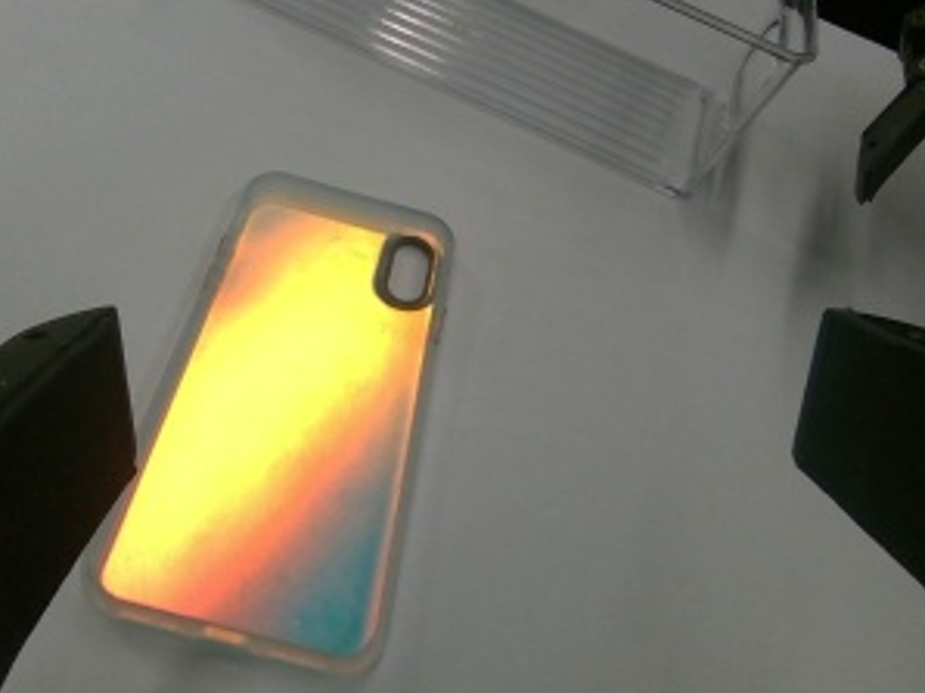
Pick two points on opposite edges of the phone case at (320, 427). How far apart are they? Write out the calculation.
Real size ≈ 7.5 cm
Edges: (164, 385), (415, 453)
Size in the image = √((415 - 164)² + (453 - 385)²) = 260 px
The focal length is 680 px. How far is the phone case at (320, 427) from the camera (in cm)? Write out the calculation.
Depth = focal length × real size / size in the image = 680 × 7.5 / 260 = 19.6 cm
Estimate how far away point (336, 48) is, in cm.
29.3
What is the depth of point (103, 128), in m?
0.24
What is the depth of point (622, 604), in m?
0.19
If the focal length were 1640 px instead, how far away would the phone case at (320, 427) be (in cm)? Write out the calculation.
Depth = focal length × real size / size in the image = 1640 × 7.5 / 260 = 47.3 cm
